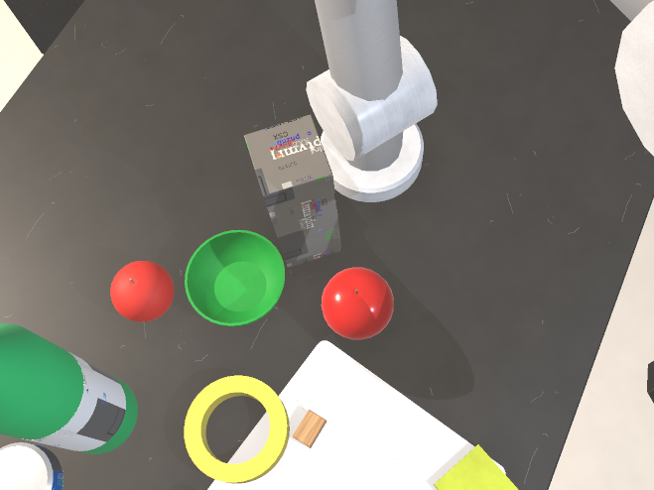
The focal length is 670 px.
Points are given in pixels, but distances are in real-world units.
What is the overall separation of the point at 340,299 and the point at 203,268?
0.186m

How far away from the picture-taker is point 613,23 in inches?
36.48

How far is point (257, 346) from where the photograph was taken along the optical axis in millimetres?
789

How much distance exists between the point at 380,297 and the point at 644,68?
17.80 inches

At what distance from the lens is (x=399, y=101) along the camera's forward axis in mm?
707

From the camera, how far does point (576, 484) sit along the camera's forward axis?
4.957ft

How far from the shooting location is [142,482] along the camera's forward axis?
73.9 centimetres

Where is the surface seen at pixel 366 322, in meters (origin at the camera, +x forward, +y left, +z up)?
(0.726, -0.043, -0.084)

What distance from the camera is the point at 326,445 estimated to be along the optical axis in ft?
2.430

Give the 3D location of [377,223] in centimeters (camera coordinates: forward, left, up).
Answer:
(83.7, -6.3, 2.6)

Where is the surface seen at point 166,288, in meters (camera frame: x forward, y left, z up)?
(0.772, 0.185, -0.050)

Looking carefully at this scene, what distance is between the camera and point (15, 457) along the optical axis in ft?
2.374

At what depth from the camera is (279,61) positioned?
0.939 metres

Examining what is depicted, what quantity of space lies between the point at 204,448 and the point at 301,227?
0.260 meters

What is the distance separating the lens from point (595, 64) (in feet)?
2.964

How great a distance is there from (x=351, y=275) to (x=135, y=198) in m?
0.320

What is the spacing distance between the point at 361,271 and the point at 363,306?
1.70 inches
